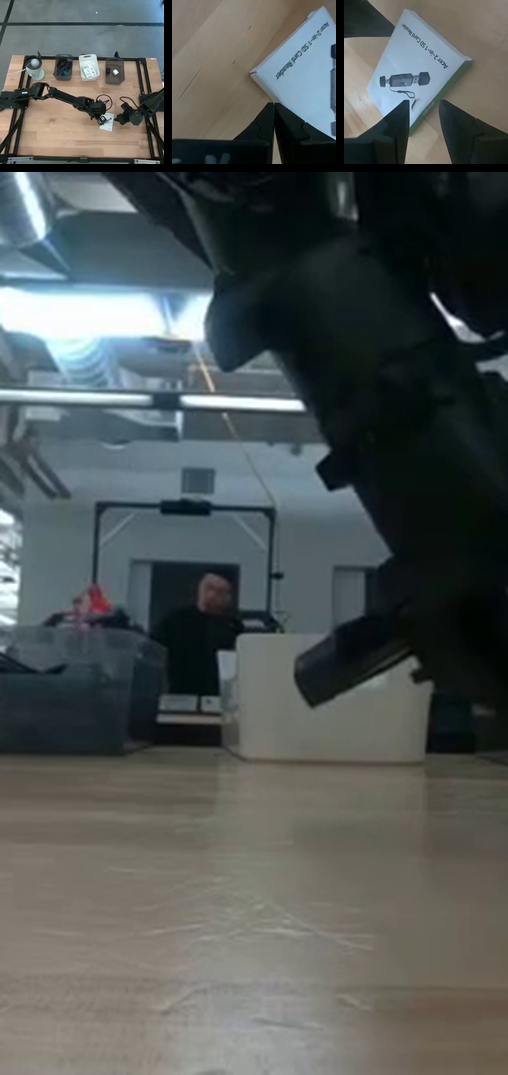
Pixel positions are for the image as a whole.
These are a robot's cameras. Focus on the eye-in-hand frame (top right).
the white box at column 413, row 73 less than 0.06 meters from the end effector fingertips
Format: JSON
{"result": true}
